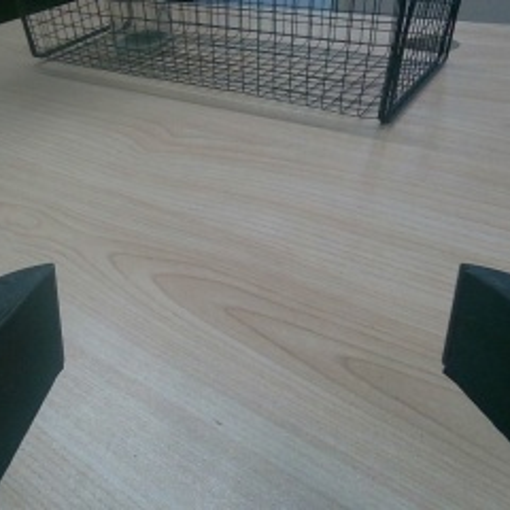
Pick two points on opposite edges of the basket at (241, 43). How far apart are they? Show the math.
Actual size ~ 35.3 cm
Edge pixels: (64, 62), (443, 62)
Size in pixels = 443 - 64 = 379 px
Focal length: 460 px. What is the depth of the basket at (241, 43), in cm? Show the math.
Distance from the camera = focal length * actual size / size in pixels = 460 * 35.3 / 379 = 42.8 cm
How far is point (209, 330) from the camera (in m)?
0.183
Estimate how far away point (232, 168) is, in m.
0.278
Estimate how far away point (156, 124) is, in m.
0.337
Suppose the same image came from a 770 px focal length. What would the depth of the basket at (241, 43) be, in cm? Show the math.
Distance from the camera = focal length * actual size / size in pixels = 770 * 35.3 / 379 = 71.7 cm
